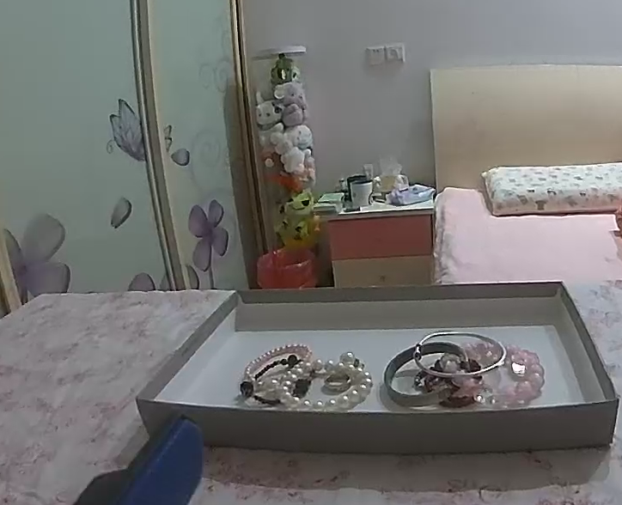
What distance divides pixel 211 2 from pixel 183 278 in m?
1.22

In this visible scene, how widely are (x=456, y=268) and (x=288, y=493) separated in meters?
1.26

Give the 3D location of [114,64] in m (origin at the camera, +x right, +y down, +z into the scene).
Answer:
(-0.648, -0.588, 1.536)

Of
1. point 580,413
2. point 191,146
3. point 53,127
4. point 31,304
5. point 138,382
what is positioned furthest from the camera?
point 191,146

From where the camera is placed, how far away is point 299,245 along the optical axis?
7.949 feet

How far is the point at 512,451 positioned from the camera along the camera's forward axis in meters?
0.30

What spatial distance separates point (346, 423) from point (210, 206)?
1927 millimetres

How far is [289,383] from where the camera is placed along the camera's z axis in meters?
0.41

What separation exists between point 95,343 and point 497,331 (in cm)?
42.5

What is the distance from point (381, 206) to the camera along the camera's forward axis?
7.337 ft

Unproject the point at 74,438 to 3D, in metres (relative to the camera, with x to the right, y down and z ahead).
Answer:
(-0.198, 0.144, 0.379)

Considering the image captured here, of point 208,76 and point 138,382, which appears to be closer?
point 138,382

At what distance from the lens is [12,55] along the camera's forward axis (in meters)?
1.09

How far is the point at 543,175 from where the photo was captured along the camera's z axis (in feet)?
6.72

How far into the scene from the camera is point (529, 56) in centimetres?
215.2

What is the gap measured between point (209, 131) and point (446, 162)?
41.63 inches

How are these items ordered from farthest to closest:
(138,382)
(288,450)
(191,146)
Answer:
1. (191,146)
2. (138,382)
3. (288,450)

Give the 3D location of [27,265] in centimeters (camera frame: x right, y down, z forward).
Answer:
(-71.1, 2.6, 117.4)

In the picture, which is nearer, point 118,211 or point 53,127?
point 53,127

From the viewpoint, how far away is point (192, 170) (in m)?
2.03

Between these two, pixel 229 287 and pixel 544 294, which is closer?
pixel 544 294

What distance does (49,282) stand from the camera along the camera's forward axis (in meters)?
1.25

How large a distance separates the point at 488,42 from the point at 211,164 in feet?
4.41
